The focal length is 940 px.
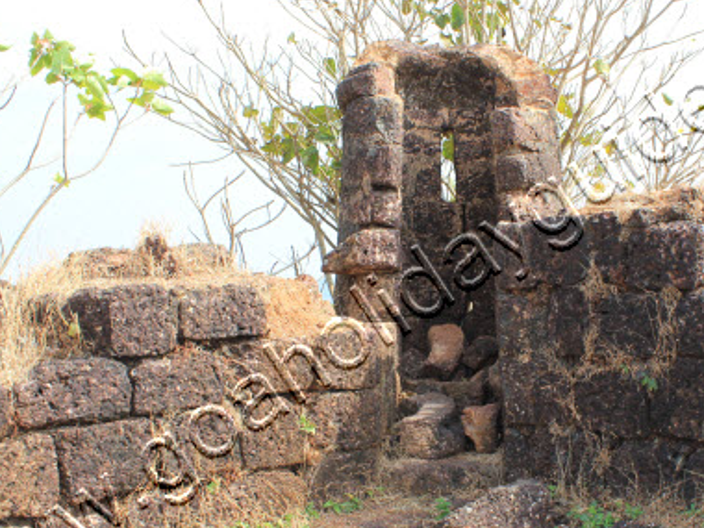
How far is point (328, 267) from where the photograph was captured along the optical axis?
9.08m

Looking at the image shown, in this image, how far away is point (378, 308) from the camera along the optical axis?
9.15 meters

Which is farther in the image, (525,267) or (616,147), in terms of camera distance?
(616,147)

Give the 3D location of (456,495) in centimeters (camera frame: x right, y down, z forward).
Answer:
(82, 182, 727)

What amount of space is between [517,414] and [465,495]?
0.80m

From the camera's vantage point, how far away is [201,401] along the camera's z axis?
6895mm

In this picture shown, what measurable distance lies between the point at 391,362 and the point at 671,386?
9.68 feet

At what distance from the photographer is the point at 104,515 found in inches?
254

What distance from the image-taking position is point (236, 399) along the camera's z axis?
23.1 feet

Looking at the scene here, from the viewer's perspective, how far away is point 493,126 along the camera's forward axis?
9113 millimetres

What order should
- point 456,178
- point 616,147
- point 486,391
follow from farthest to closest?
point 616,147, point 456,178, point 486,391

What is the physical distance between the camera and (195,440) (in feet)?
22.4

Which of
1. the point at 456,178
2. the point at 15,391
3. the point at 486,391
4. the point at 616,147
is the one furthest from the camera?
the point at 616,147

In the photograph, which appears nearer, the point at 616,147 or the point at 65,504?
the point at 65,504

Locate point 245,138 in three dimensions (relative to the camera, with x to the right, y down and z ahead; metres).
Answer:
(-1.69, -2.02, 15.39)

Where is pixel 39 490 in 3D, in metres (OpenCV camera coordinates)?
(-1.98, 1.44, 6.17)

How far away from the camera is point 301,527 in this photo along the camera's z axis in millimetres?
6932

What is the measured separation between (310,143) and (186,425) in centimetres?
842

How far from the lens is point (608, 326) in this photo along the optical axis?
6490 mm

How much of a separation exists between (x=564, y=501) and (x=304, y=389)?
2.19 meters

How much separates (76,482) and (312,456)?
1788 millimetres

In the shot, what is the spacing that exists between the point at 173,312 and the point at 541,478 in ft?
9.68

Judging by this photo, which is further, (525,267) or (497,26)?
(497,26)
